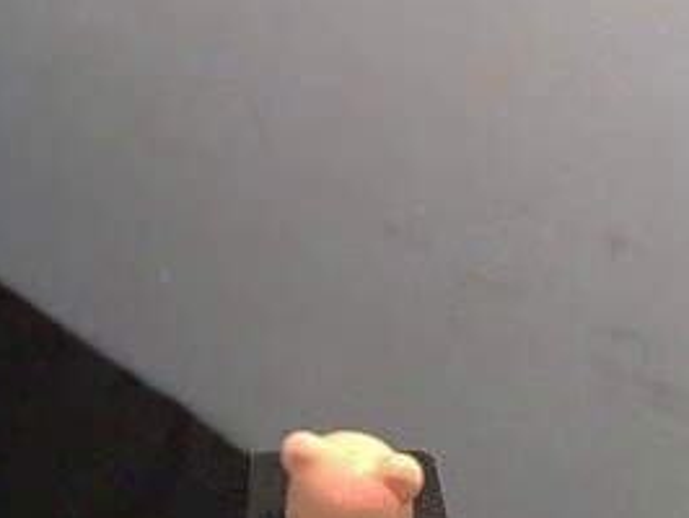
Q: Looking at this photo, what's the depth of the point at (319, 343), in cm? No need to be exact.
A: 60 centimetres.
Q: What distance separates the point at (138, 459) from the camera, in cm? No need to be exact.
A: 61 centimetres.
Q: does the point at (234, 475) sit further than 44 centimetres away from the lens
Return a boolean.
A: True
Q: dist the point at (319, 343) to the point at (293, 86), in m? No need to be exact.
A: 0.15 metres.
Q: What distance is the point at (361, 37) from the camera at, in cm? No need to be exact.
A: 54 centimetres.
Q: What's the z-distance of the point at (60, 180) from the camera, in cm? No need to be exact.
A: 71 centimetres.
